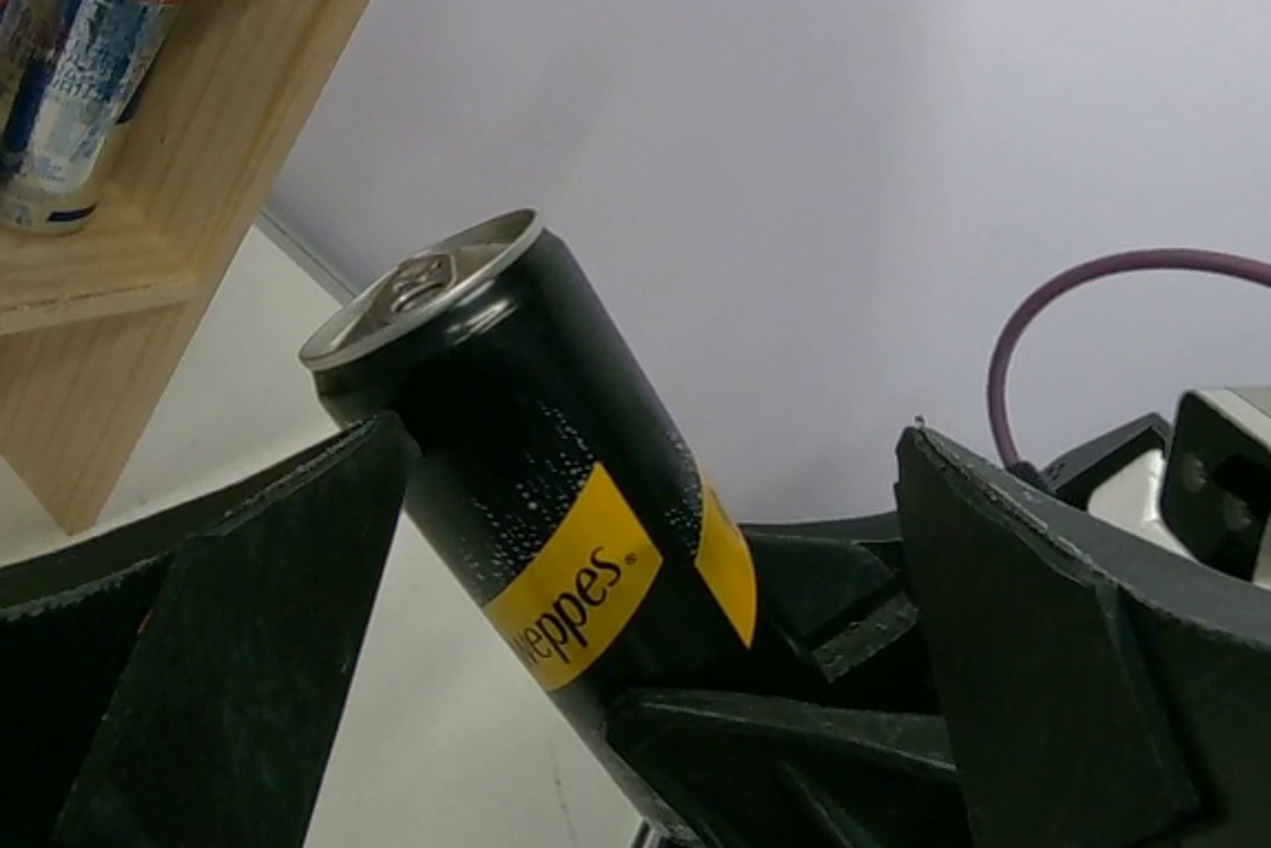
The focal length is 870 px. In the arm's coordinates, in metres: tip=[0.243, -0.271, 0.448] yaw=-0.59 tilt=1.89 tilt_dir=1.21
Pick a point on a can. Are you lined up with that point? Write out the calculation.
Can: pixel (539, 466)
Spot straight below the gripper: (554, 549)
Error right in the picture ≈ -0.011 m
Error up in the picture ≈ 0.005 m
Picture right, in the arm's axes = (cos(yaw), sin(yaw)) = (cos(-0.59), sin(-0.59)) = (0.831, -0.556)
Picture up, in the arm's axes = (-sin(yaw), cos(yaw)) = (0.556, 0.831)
Move = error right × picture right + error up × picture up = -0.011 × (0.831, -0.556) + 0.005 × (0.556, 0.831) = (-0.006, 0.010) m
Target = tip + move = (0.243, -0.271) + (-0.006, 0.010) = (0.237, -0.261) m
Length of the move = √((-0.006)² + 0.010²) = 0.012 m
Lined up (within 0.02 m)? 0.012 < 0.02, so yes
